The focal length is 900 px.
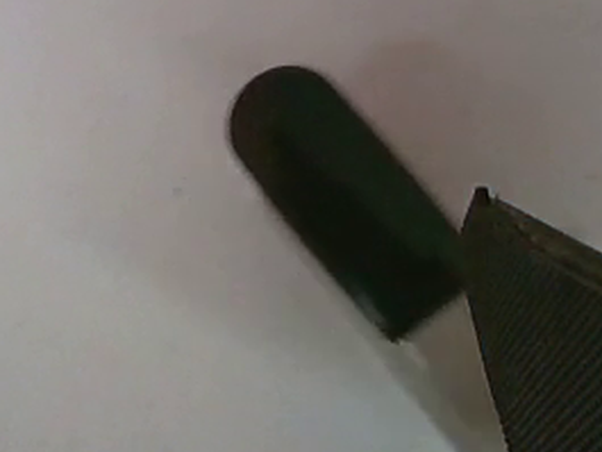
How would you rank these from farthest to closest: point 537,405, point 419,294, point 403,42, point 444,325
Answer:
point 403,42, point 444,325, point 419,294, point 537,405

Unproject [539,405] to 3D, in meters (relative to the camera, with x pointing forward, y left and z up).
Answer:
(0.126, -0.031, -0.023)

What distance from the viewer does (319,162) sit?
188 millimetres

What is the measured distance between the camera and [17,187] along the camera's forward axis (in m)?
0.27

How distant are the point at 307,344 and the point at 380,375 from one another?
0.02m

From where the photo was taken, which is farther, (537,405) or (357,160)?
(357,160)

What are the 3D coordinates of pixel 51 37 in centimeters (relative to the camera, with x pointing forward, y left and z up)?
(28.3, 8.2, 6.2)

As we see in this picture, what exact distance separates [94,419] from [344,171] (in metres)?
0.11

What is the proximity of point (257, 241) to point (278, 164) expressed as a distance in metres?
0.06

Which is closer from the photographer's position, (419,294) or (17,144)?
(419,294)

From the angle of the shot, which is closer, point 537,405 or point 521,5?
point 537,405

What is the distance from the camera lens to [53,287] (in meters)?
0.26

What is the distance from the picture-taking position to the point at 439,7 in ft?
0.84

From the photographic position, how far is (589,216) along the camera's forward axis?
0.23 meters

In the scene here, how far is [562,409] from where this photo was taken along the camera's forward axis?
11.9 centimetres

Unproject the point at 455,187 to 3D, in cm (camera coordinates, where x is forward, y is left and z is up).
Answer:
(24.3, -4.0, 1.1)

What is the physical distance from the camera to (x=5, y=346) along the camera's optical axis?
25.7 cm

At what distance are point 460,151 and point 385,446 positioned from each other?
0.08 m

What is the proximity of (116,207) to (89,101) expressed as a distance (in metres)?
0.04

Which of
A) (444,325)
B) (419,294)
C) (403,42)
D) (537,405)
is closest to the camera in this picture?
(537,405)

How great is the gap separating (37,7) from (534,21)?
6.22 inches

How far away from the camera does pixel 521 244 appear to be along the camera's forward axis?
129mm

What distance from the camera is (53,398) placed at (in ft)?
0.82
